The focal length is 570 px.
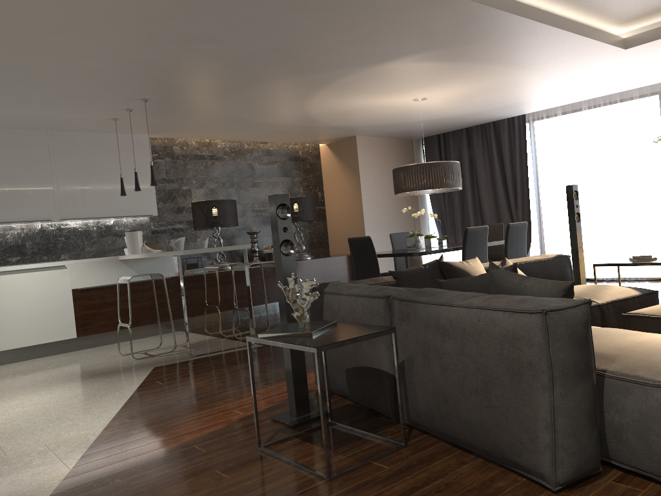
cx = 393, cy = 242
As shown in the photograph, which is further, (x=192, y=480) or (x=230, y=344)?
(x=230, y=344)

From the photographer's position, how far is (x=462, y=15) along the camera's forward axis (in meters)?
4.08

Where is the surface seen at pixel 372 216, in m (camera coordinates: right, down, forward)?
(-0.32, -0.40, 8.87)

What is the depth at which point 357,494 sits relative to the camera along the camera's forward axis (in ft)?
7.26

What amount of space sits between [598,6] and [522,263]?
2.22m

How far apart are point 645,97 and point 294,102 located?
4635 millimetres

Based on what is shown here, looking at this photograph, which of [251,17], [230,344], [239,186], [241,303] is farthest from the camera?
[239,186]

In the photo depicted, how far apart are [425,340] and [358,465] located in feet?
2.03

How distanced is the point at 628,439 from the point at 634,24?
436 cm

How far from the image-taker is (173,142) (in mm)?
7783

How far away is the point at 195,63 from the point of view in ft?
15.1

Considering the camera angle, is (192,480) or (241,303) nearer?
(192,480)

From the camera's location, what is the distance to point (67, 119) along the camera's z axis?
6.03 meters

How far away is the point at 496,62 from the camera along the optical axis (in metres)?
5.40

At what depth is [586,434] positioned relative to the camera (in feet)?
6.86

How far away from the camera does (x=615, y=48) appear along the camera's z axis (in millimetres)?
5297

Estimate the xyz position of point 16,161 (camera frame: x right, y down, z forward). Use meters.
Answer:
(-4.14, -0.89, 6.24)

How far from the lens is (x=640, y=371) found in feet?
7.02

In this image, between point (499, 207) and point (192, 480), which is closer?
point (192, 480)

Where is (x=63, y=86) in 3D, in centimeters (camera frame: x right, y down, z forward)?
(-284, -134, 490)

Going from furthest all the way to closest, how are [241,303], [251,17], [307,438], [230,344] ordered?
1. [241,303]
2. [230,344]
3. [251,17]
4. [307,438]

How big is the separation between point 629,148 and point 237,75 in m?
5.31

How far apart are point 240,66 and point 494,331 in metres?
3.56
